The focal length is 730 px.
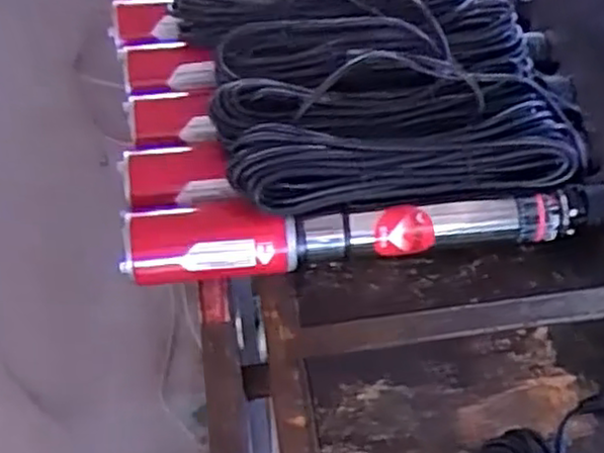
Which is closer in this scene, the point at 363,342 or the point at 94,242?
the point at 363,342

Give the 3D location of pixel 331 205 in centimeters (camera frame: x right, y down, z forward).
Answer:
(2.9, -2.1, 72.7)

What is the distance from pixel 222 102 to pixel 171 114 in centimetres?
9.1

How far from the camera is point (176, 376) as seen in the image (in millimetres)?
1577

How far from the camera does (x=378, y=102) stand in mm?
767

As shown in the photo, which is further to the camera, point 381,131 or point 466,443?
point 381,131

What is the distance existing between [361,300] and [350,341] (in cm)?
4.7

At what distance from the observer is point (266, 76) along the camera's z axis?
2.556 ft

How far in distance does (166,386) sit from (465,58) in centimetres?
104.5

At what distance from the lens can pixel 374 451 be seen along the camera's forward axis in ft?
2.22

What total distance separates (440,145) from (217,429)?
0.35 meters

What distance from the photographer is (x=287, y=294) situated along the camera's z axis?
75.9 centimetres

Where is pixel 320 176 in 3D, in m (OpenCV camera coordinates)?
(0.018, -0.049, 0.706)

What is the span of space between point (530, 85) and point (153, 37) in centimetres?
42.9

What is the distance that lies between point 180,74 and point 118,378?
3.349 ft

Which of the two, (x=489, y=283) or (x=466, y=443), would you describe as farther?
(x=489, y=283)

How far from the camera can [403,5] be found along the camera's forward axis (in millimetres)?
837

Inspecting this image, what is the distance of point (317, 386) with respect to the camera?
710 mm

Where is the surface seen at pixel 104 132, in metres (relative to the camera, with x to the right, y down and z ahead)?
(-0.506, -0.240, 1.884)

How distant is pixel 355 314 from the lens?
2.483ft

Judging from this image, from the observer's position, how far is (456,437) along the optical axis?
68.8 cm

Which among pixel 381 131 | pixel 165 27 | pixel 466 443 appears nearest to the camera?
pixel 466 443

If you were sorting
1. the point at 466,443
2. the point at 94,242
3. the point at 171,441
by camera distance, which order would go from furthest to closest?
the point at 94,242
the point at 171,441
the point at 466,443
